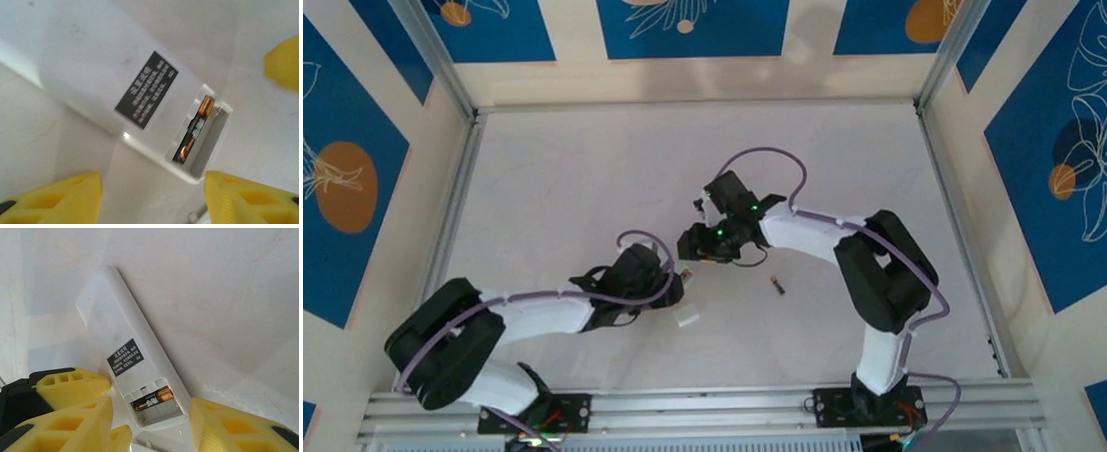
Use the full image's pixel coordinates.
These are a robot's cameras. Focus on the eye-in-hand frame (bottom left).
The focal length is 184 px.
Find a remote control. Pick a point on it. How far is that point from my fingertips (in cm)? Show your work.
Where the fingertips would meet: pixel (151, 405), depth ≈ 9.4 cm
Remote control: pixel (112, 316), depth ≈ 14.1 cm
Ahead = object depth - fingertip depth = 14.1 - 9.4 = 4.7 cm
Right of the fingertips ≈ -2.9 cm
Down from the fingertips ≈ -5.1 cm
Total distance = √(ahead² + right² + down²) = √(4.7² + (-2.9)² + (-5.1)²) = 7.5 cm
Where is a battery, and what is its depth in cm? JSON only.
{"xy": [151, 399], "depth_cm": 13.8}
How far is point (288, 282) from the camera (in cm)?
8.9
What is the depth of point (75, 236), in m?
0.17
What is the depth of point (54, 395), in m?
0.16
